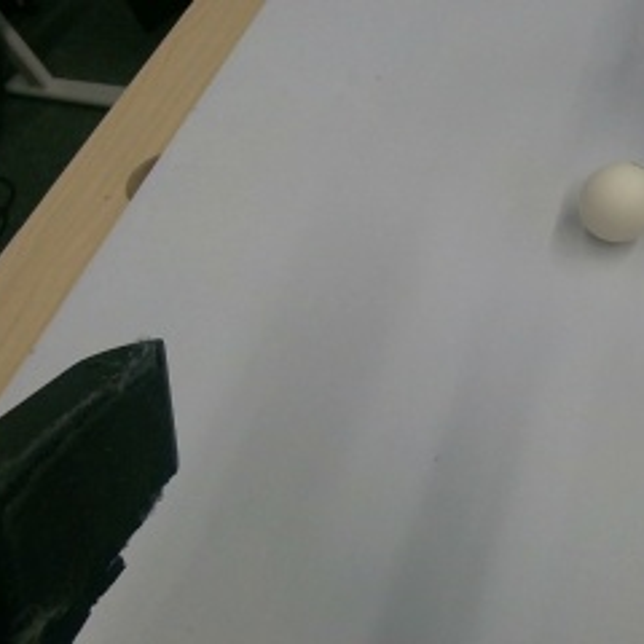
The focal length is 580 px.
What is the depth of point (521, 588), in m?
0.236
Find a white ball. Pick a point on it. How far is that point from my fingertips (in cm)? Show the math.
Where the fingertips would meet: pixel (458, 355), depth: about 11.2 cm
White ball: pixel (621, 199), depth: about 27.8 cm
Ahead = object depth - fingertip depth = 27.8 - 11.2 = 16.6 cm
Right of the fingertips: about 9.4 cm
Down from the fingertips: about -6.5 cm
Distance = sqrt(ahead^2 + right^2 + down^2) = sqrt(16.6^2 + 9.4^2 + (-6.5)^2) = 20.2 cm
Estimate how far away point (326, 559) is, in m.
0.255
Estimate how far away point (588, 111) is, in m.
0.357
